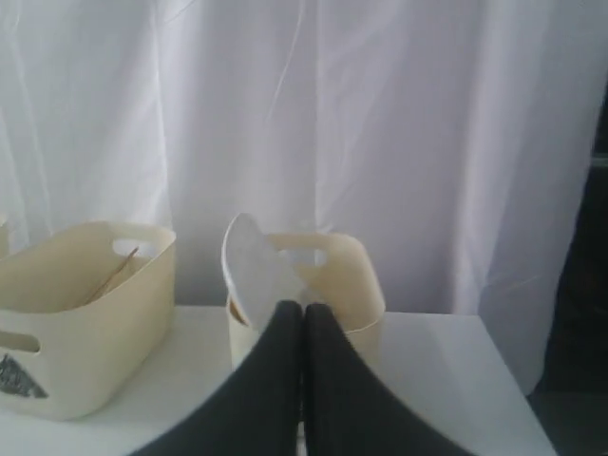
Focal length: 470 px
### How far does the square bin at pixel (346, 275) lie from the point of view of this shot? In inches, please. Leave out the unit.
27.6

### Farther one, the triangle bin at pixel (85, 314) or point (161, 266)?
point (161, 266)

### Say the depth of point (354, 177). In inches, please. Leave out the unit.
29.8

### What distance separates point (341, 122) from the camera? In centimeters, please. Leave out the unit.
73.0

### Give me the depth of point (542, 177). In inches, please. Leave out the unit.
28.9

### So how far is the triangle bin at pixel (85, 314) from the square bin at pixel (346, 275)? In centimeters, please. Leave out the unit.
35.6

